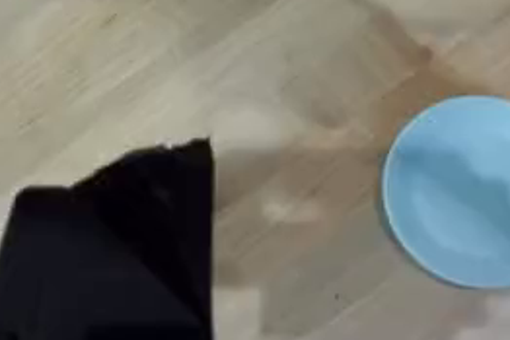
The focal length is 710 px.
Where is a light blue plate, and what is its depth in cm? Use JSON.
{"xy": [475, 226], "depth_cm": 42.3}
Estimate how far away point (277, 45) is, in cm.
46.0
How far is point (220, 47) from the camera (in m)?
0.463
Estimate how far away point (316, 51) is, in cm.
45.6
